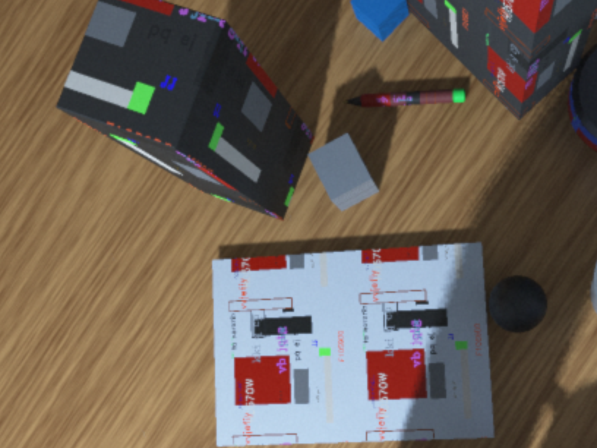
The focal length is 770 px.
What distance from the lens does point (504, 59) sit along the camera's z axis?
48.0 cm

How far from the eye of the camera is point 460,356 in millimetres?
529

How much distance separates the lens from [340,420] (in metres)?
0.541

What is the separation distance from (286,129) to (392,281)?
13.2 centimetres

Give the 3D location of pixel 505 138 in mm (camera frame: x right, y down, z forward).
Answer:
(152, -63, 556)

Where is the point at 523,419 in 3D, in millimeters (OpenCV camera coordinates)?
(158, 138, 521)

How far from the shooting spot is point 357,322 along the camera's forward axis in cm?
54.9

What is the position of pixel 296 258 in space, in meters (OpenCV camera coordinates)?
(-0.001, 0.026, 0.568)

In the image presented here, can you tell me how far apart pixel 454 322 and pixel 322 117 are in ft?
0.609

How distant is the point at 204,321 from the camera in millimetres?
586

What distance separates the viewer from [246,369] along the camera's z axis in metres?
0.563

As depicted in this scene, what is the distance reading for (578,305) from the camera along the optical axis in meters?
0.525

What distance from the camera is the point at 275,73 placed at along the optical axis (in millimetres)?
605

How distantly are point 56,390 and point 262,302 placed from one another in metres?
0.179

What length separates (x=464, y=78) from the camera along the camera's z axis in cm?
57.0
